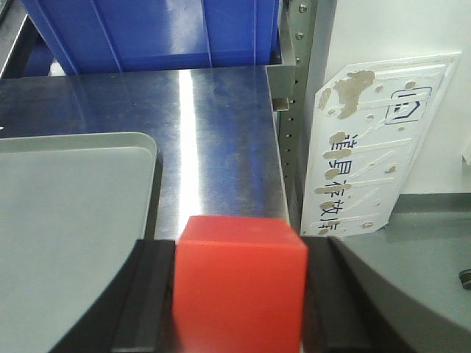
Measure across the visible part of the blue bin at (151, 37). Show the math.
Actual size: about 30.7 cm
Edge pixels: (43, 37), (273, 37)
Apparent size = 273 - 43 = 230 px
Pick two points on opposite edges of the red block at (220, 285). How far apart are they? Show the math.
Actual size: about 3.1 cm
Edge pixels: (174, 283), (304, 289)
Apparent size = sqrt((304 - 174)^2 + (289 - 283)^2) = 130 px
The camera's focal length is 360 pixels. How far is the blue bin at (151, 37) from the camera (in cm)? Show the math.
Depth = focal length * actual size / apparent size = 360 * 30.7 / 230 = 48.1 cm
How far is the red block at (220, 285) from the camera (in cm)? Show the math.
Depth = focal length * actual size / apparent size = 360 * 3.1 / 130 = 8.6 cm
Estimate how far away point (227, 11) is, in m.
0.47
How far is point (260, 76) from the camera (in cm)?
51.0
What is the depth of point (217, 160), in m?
0.41
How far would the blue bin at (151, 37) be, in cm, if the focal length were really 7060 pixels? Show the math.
Depth = focal length * actual size / apparent size = 7060 * 30.7 / 230 = 942.4 cm
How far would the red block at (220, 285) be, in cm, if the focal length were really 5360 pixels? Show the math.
Depth = focal length * actual size / apparent size = 5360 * 3.1 / 130 = 127.8 cm
